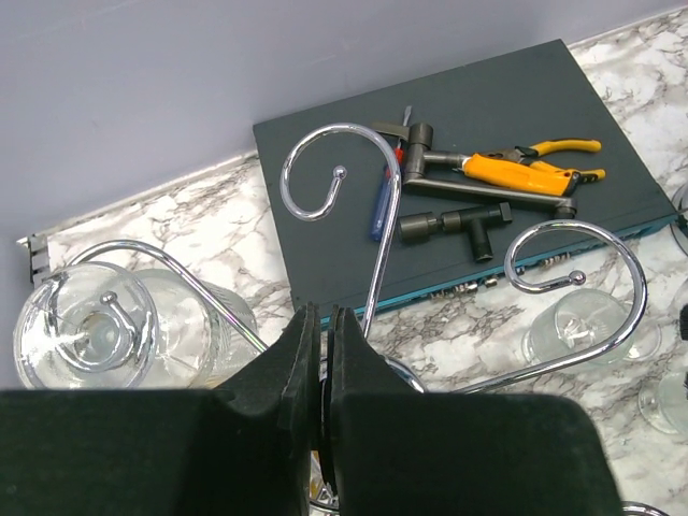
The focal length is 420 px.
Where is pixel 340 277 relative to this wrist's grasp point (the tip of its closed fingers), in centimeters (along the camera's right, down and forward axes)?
(-0.2, -0.2, 32.7)

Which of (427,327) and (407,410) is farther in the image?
(427,327)

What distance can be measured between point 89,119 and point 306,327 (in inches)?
19.56

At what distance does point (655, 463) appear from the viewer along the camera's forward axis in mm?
421

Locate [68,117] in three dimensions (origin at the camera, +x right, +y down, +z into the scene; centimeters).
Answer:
(-31.4, -16.4, 46.8)

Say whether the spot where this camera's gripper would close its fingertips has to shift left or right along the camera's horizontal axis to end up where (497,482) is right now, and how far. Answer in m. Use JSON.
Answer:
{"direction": "right", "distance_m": 0.017}

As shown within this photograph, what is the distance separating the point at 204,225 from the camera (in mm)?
568

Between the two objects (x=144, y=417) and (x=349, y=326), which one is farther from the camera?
(x=349, y=326)

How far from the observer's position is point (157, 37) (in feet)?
1.394

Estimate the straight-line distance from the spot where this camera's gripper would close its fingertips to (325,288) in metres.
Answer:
0.324

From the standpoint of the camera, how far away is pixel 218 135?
56.6 cm

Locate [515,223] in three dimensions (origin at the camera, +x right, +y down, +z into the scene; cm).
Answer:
(19.2, -4.6, 48.0)

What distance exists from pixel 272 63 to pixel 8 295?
1.505 ft

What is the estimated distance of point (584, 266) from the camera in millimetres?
501

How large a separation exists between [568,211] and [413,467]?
1.621 ft

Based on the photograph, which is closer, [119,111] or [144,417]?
[144,417]

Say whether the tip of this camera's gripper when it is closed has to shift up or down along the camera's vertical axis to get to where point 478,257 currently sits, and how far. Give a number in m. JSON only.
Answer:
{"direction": "up", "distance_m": 0.025}

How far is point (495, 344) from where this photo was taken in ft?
1.567

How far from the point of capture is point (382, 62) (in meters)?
0.550

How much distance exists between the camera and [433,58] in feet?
1.871

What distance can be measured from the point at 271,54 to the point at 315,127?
10.4 cm

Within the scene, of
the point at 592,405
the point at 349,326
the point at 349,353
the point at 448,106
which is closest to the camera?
the point at 349,353

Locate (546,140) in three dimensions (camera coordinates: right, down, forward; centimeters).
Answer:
(24.5, -15.1, 51.5)

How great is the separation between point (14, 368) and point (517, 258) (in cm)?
60.9

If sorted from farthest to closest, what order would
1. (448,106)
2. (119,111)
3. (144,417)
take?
(448,106) > (119,111) > (144,417)

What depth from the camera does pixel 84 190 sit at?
56.7cm

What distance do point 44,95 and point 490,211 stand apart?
1.612 ft
